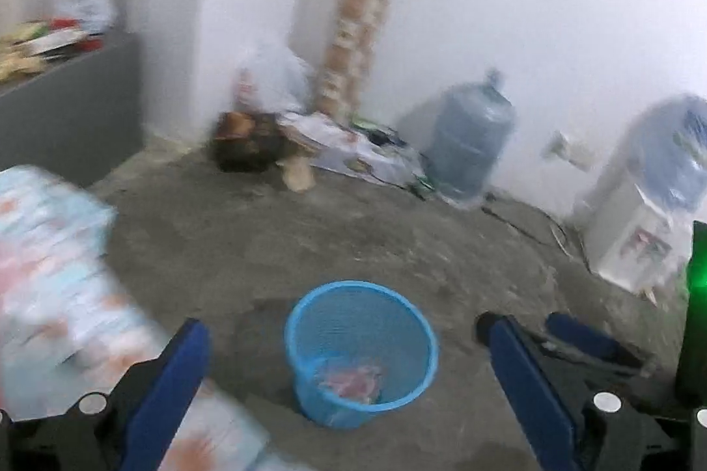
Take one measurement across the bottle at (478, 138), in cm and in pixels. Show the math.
Actual size: about 24.4 cm
Edge pixels: (437, 121), (503, 149)
Size in the image = sqrt((503 - 437)^2 + (149 - 121)^2) = 72 px
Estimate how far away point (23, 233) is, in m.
0.295
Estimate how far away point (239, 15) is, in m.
1.168
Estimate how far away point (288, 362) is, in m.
0.801
